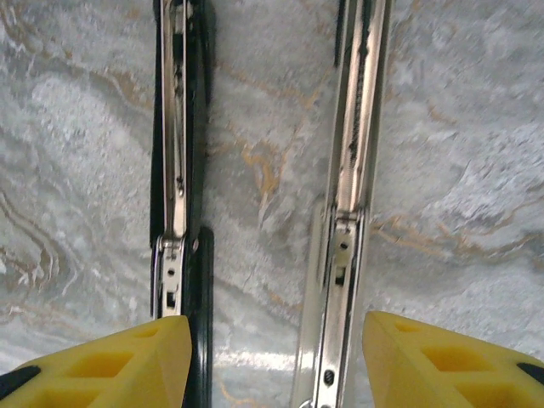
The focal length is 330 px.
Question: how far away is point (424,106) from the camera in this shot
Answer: Approx. 0.182 meters.

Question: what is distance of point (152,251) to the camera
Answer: Approx. 0.181 meters.

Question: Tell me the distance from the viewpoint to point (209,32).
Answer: Approx. 0.179 meters.

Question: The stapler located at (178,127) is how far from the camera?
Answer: Approx. 0.172 meters.

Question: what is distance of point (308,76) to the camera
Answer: Approx. 0.188 meters.

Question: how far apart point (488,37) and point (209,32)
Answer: Approx. 0.149 meters.

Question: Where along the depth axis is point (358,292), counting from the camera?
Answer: Approx. 0.170 meters.

